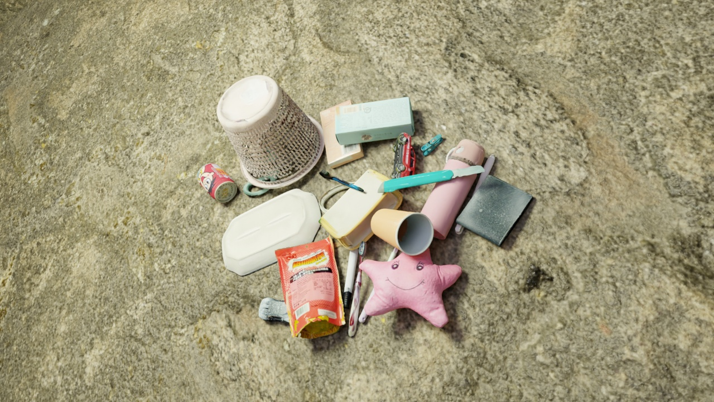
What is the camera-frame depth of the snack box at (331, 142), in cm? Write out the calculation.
Opposite edges: (333, 106), (346, 163)
Real size across the view: about 13.8 cm
Apparent size = sqrt((346 - 333)^2 + (163 - 106)^2) = 58 px
Focal length: about 510 px
Distance = focal length * real size / apparent size = 510 * 13.8 / 58 = 121.3 cm
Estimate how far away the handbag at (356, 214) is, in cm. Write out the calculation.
Opposite edges: (388, 178), (332, 237)
Real size across the view: about 17.4 cm
Apparent size = sqrt((388 - 332)^2 + (237 - 178)^2) = 81 px
Distance = focal length * real size / apparent size = 510 * 17.4 / 81 = 109.6 cm
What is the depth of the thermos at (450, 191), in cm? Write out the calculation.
Opposite edges: (477, 143), (434, 236)
Real size across the view: about 20.3 cm
Apparent size = sqrt((477 - 434)^2 + (236 - 143)^2) = 102 px
Distance = focal length * real size / apparent size = 510 * 20.3 / 102 = 101.5 cm
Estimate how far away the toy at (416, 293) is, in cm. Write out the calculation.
Opposite edges: (359, 267), (461, 268)
Real size across the view: about 19.0 cm
Apparent size = sqrt((461 - 359)^2 + (268 - 267)^2) = 102 px
Distance = focal length * real size / apparent size = 510 * 19.0 / 102 = 95.0 cm
